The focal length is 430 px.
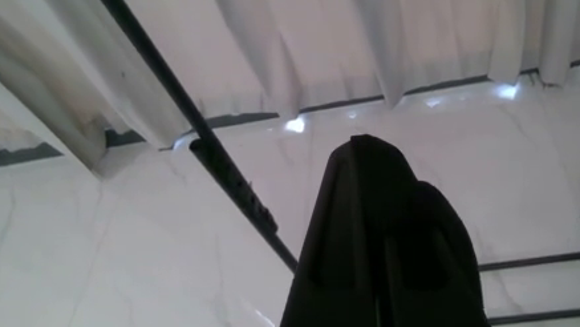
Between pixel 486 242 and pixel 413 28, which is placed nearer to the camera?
pixel 486 242

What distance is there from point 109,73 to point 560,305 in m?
1.53

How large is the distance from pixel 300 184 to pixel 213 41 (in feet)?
1.84

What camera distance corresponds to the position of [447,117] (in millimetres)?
1449

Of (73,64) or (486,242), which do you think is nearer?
(486,242)

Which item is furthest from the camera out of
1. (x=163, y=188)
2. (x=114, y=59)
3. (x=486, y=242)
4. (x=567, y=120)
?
(x=163, y=188)

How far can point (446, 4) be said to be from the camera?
4.279 feet

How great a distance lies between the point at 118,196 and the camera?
176.0 centimetres

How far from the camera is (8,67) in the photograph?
1550 millimetres

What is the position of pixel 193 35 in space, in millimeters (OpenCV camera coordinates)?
(-315, -424, 1451)

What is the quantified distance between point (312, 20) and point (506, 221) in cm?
85.6

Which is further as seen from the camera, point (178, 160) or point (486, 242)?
point (178, 160)

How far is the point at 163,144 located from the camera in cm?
180.2

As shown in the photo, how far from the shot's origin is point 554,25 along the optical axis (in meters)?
1.21

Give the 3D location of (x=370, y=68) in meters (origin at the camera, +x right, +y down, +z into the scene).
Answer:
(0.290, -0.335, 1.503)

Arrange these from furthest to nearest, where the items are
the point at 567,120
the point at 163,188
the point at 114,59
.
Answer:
the point at 163,188, the point at 114,59, the point at 567,120

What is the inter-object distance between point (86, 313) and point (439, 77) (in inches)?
57.00

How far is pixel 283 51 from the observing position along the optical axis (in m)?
1.50

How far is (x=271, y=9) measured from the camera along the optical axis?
1377 mm

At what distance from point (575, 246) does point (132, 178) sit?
1.58m

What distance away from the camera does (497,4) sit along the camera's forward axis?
1.27 metres

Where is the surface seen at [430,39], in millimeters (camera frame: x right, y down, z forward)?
(475, -417, 1409)

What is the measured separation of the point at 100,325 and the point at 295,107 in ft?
3.24
